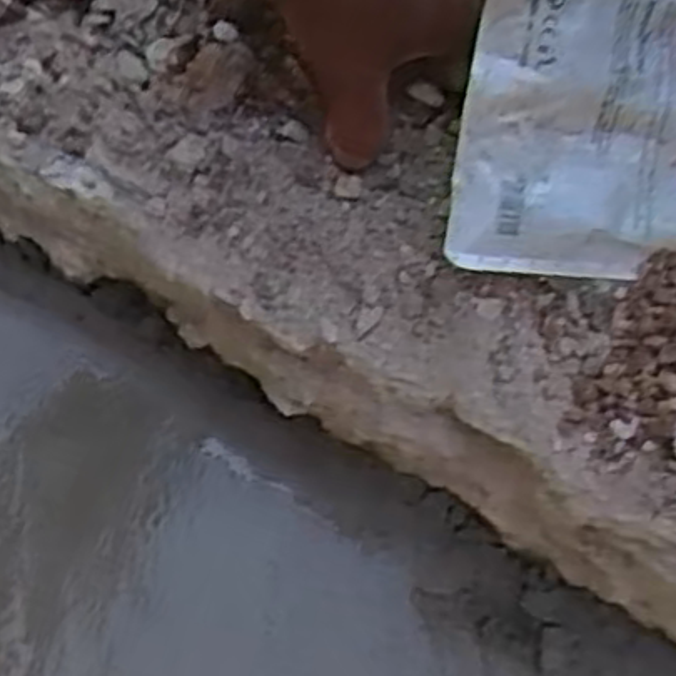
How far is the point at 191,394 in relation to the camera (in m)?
0.48

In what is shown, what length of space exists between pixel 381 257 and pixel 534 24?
107 mm

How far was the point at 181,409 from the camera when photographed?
47.7 centimetres

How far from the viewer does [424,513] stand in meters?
0.46

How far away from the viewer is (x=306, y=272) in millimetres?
436

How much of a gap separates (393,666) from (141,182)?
226mm

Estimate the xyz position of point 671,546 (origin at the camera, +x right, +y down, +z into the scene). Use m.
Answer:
(0.124, 0.077, 0.408)

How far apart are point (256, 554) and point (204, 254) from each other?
12.8 cm

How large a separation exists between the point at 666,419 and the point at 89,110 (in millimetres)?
268

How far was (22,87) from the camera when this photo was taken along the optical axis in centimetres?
46.9

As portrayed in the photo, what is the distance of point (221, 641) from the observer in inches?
17.26

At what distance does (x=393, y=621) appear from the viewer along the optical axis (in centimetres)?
44.7

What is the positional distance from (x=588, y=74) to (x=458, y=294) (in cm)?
9.3

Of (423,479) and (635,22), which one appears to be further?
(423,479)

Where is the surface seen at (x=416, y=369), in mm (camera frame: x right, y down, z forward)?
(31, 12, 426)

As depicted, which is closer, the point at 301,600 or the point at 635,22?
the point at 635,22

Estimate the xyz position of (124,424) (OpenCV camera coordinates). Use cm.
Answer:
(-9.4, 3.8, 47.2)

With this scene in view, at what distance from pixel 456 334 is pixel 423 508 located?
8.6cm

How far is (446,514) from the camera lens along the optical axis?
46.2 centimetres

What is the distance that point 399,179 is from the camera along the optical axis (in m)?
0.45
